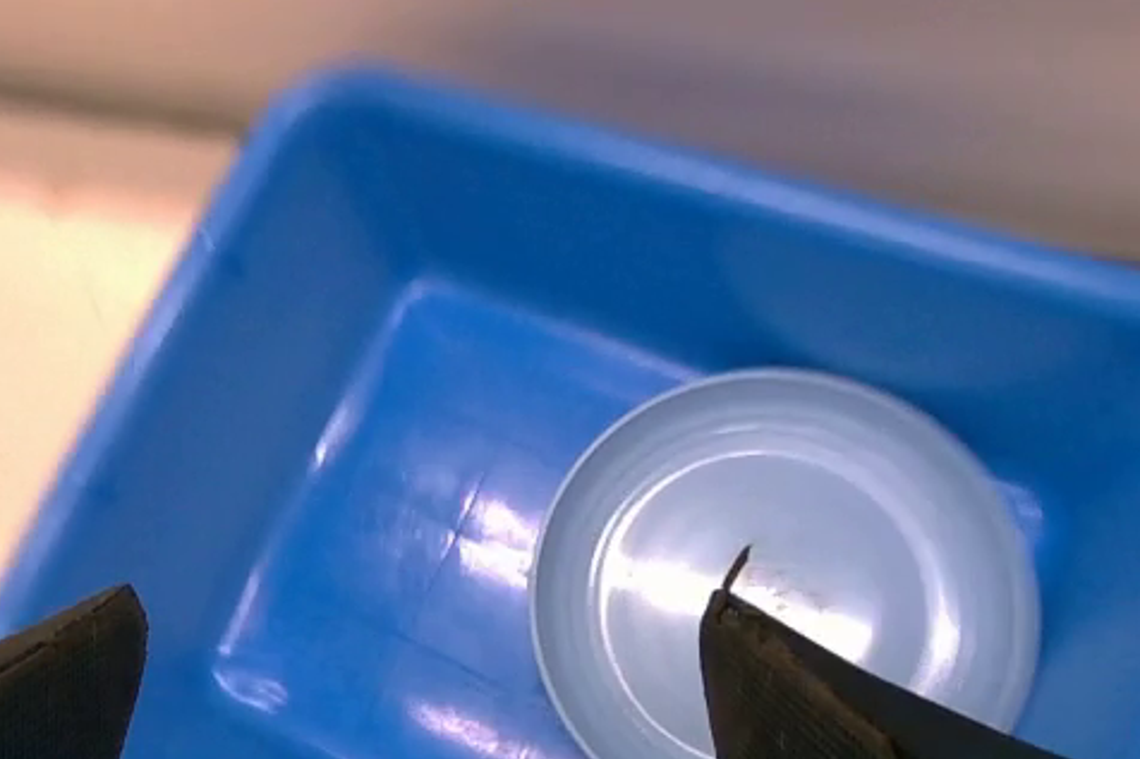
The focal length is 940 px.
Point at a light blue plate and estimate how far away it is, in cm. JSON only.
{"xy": [887, 549], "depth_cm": 38.1}
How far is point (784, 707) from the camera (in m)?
0.110
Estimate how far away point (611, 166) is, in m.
0.343
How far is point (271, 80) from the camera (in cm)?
50.5
